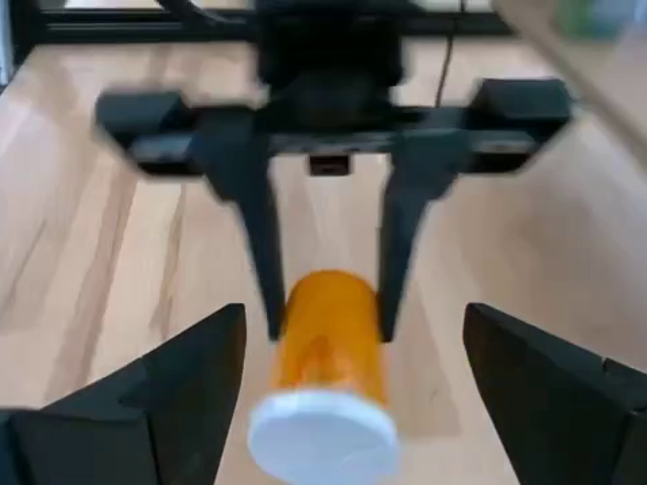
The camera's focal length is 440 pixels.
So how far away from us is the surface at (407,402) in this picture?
approx. 27.7cm
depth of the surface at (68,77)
approx. 52.5cm
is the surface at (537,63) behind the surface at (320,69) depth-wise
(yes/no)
yes
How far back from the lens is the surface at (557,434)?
approx. 7.3cm
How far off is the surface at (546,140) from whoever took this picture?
approx. 17.9cm
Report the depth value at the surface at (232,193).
approx. 17.5cm
